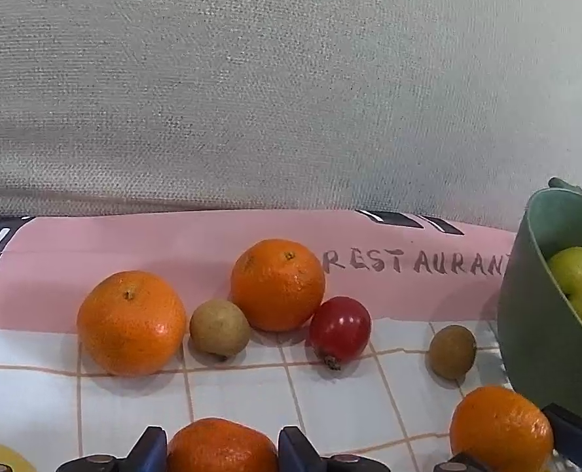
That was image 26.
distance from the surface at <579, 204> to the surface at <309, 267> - 21.5 centimetres
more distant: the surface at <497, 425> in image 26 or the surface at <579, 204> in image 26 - the surface at <579, 204> in image 26
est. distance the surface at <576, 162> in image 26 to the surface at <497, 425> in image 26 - 36.6 centimetres
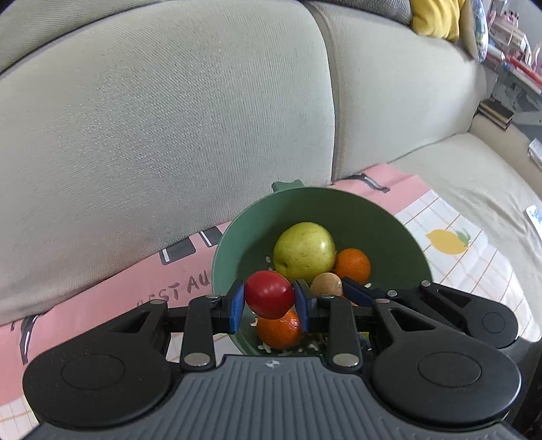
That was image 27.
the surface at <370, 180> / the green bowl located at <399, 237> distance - 19.3 centimetres
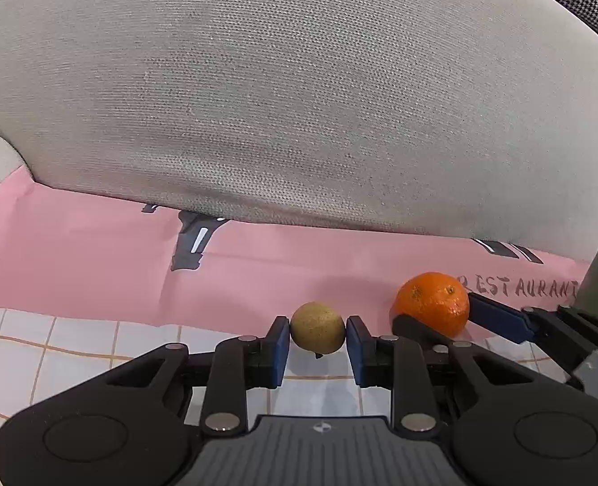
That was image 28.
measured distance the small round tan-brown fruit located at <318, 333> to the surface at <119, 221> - 18.0 centimetres
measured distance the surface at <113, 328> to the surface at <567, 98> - 42.9 centimetres
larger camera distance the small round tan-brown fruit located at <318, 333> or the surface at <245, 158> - the surface at <245, 158>
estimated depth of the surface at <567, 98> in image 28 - 23.3 centimetres
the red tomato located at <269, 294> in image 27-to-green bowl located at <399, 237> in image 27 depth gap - 10.0 centimetres
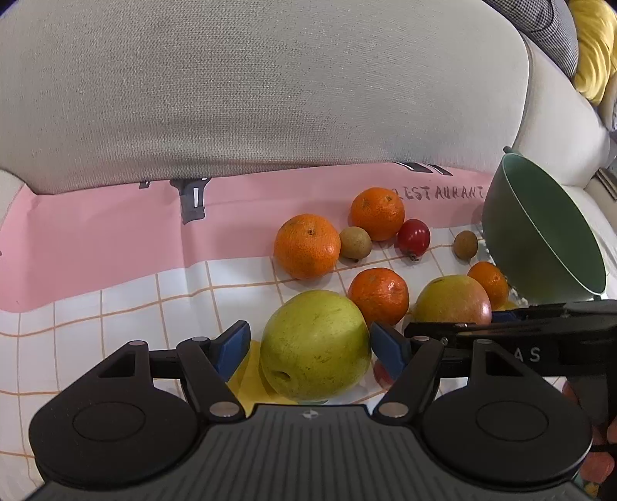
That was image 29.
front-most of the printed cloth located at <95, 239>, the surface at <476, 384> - the surface at <476, 384>
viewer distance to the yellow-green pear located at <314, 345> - 12.2 centimetres
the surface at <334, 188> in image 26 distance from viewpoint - 35.7 centimetres
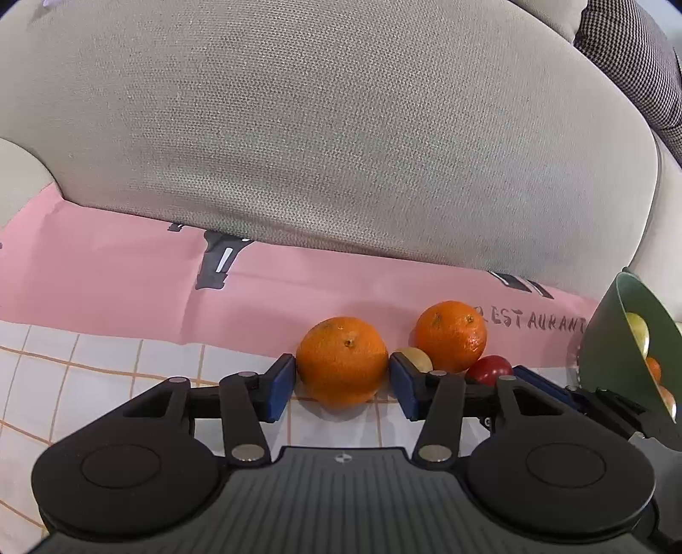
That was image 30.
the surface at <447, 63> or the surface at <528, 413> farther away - the surface at <447, 63>
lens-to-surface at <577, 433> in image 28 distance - 4.1 centimetres
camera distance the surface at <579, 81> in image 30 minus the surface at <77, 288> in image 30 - 5.9 centimetres
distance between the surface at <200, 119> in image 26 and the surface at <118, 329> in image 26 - 16.6 centimetres
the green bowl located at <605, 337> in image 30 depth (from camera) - 18.7 centimetres
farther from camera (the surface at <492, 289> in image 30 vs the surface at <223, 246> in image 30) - the surface at <492, 289> in image 30
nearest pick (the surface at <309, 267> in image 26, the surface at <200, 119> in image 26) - the surface at <309, 267> in image 26
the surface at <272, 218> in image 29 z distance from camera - 22.8 centimetres
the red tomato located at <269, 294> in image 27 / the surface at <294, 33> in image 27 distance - 32.8 centimetres
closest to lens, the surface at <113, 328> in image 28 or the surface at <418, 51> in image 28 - the surface at <113, 328> in image 28
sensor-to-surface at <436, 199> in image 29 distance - 30.4 centimetres
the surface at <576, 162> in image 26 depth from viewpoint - 42.7 centimetres
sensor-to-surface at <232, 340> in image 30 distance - 16.2 centimetres
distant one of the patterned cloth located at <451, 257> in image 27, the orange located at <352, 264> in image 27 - the patterned cloth
